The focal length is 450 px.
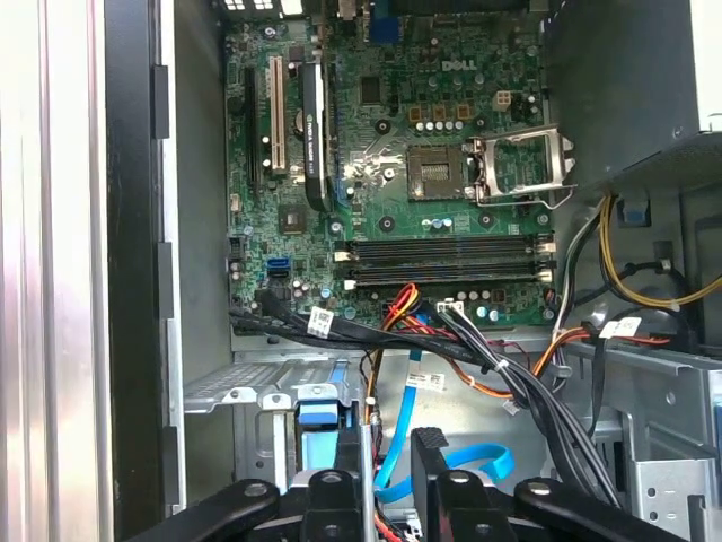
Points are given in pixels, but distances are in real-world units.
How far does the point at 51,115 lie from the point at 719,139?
17.81 inches

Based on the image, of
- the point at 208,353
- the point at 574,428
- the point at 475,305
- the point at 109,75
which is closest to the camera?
the point at 109,75

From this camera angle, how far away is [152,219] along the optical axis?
0.597 feet

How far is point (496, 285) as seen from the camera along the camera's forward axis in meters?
0.333

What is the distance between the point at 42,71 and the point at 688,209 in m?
0.529

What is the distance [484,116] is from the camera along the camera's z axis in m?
0.341

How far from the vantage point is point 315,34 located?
1.130ft

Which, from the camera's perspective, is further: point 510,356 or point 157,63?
point 510,356

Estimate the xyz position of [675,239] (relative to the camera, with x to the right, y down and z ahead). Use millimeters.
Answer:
(248, -28, 347)

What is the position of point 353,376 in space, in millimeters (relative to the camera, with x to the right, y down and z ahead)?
(-3, 58, 259)

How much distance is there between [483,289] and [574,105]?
14.3 centimetres

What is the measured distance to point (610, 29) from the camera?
0.868 ft

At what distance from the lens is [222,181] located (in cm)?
33.3

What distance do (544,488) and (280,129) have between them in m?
0.291

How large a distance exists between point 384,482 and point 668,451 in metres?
0.151

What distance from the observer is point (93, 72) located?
0.364 m

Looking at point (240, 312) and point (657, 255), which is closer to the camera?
point (240, 312)

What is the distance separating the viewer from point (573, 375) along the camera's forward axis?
30.2 centimetres

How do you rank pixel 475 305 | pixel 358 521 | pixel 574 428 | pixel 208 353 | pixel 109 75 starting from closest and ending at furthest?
pixel 358 521 → pixel 109 75 → pixel 574 428 → pixel 208 353 → pixel 475 305

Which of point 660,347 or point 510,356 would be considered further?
point 510,356

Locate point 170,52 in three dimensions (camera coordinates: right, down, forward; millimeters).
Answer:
(-80, -96, 190)

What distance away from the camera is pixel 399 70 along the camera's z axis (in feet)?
1.131

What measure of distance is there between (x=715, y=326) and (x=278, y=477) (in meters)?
0.318
